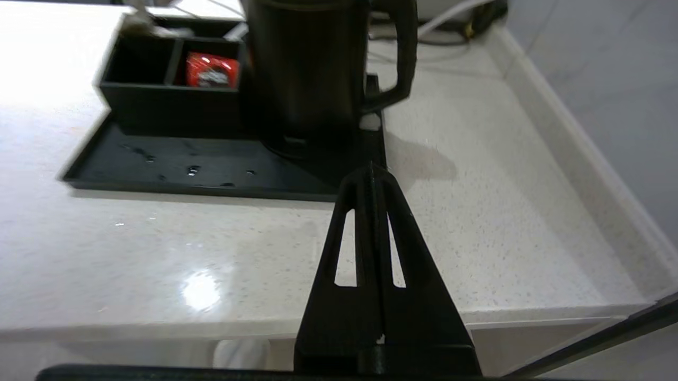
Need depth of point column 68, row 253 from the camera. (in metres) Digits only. 0.327
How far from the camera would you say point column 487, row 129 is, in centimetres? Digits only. 49.7
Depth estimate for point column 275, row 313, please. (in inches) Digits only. 12.2
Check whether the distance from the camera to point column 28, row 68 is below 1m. yes
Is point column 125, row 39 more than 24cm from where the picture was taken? yes
